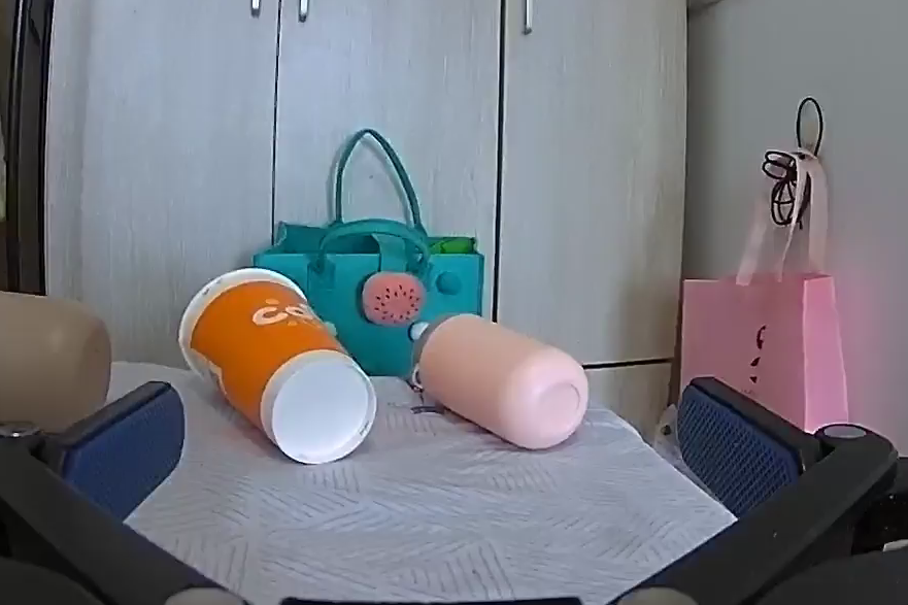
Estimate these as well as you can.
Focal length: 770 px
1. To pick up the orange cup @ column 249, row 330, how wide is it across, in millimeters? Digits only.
66
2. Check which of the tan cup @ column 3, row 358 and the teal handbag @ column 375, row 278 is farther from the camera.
teal handbag
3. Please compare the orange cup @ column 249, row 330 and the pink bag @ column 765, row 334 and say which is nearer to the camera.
orange cup
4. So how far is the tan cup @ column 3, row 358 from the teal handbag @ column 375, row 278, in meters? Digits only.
0.608
